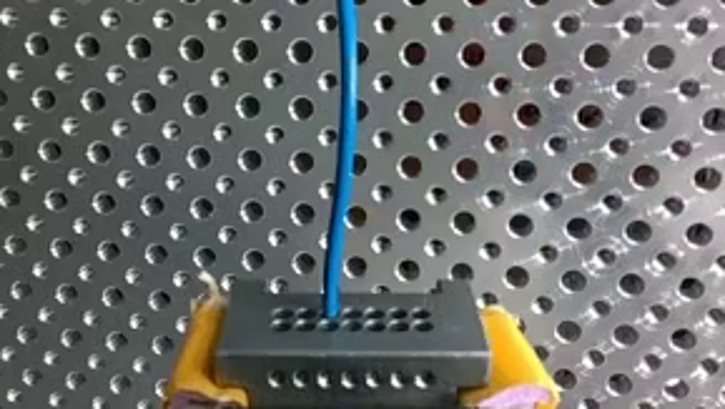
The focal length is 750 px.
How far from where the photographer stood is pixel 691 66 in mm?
253

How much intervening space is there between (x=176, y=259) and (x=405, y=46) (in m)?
0.12

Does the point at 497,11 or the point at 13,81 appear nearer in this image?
the point at 497,11

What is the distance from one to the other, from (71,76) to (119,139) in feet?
0.10

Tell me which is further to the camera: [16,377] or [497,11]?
[16,377]

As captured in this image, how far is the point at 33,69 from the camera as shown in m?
0.28

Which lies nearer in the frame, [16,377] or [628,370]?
[628,370]

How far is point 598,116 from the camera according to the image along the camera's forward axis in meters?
0.26

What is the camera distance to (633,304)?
0.28 metres

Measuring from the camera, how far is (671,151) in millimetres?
262

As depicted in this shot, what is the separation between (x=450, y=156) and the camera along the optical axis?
27.1cm

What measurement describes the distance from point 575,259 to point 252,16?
145 millimetres

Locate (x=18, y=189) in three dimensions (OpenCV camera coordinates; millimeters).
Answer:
(-137, -6, 298)

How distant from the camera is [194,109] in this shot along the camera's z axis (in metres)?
0.28

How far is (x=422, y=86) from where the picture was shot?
0.872 ft

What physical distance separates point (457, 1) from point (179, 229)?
0.449 ft

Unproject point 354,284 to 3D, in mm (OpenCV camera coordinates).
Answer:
(-3, 31, 291)

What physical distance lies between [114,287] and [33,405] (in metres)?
0.07

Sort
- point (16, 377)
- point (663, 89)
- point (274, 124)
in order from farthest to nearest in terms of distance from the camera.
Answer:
point (16, 377) > point (274, 124) > point (663, 89)

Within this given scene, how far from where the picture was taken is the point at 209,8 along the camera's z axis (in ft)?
0.88

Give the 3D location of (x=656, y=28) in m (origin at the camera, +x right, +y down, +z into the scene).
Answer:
(0.095, -0.057, 0.251)

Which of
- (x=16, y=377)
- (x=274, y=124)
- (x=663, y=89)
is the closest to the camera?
(x=663, y=89)

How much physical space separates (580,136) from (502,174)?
29mm
